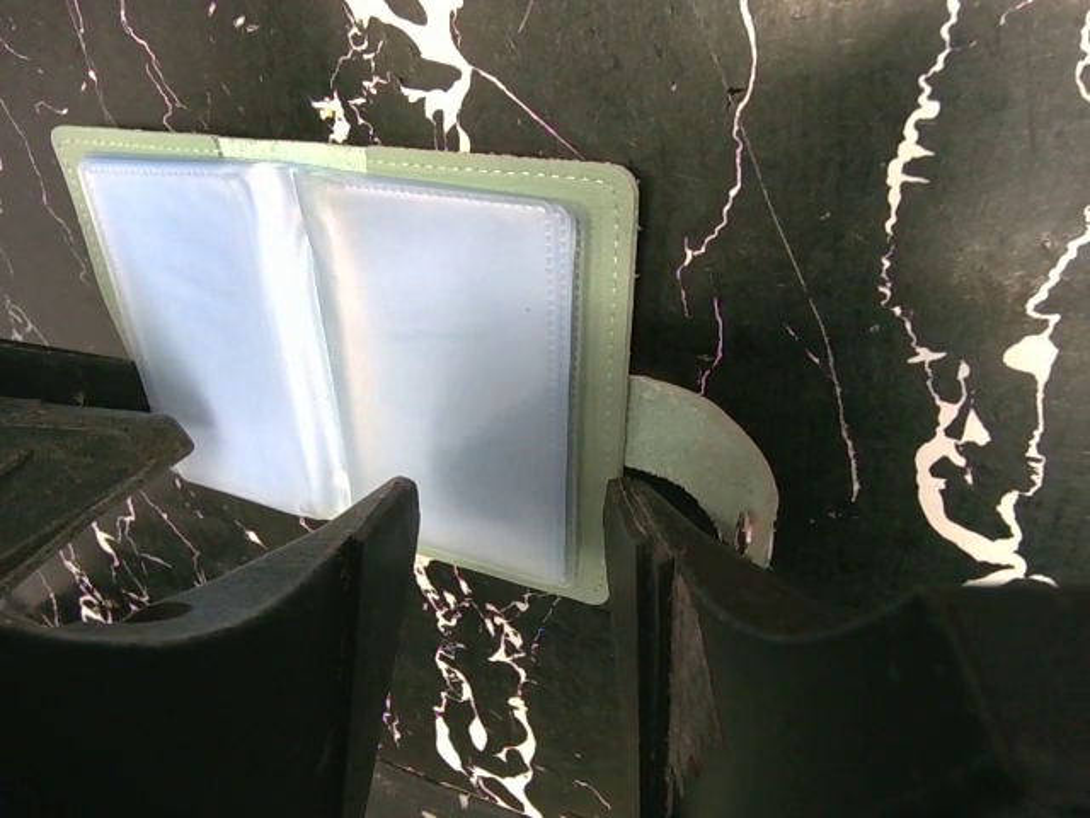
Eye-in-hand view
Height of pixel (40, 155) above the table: 0.0 centimeters
